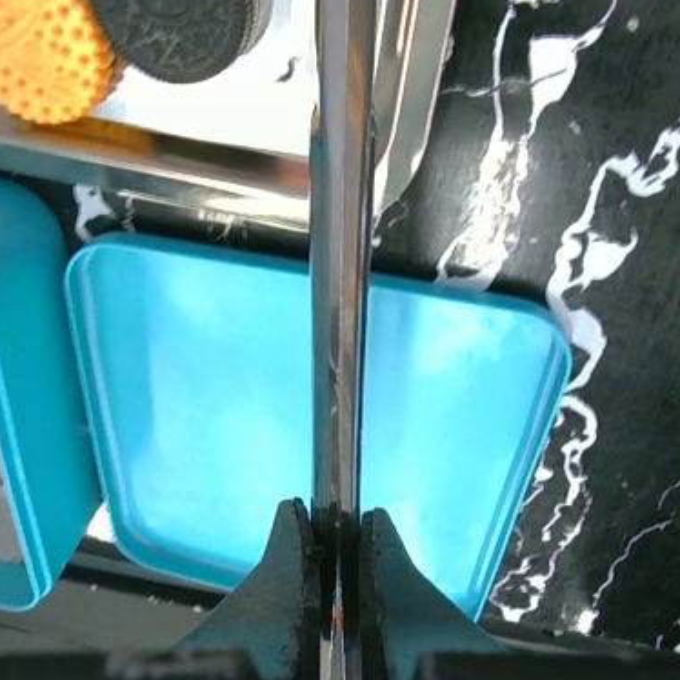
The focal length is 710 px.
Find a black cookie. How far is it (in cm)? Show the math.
Location: (179, 19)
Edge pixels: (104, 33), (262, 33)
Apparent span = 262 - 104 = 158 px
Real span ~ 4.5 cm
Depth = focal length * real span / apparent span = 710 * 4.5 / 158 = 20.2 cm
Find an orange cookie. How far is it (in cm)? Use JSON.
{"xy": [33, 44], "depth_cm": 20.8}
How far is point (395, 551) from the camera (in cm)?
11.1
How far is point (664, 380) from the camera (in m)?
0.257
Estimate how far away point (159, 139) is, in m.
0.231
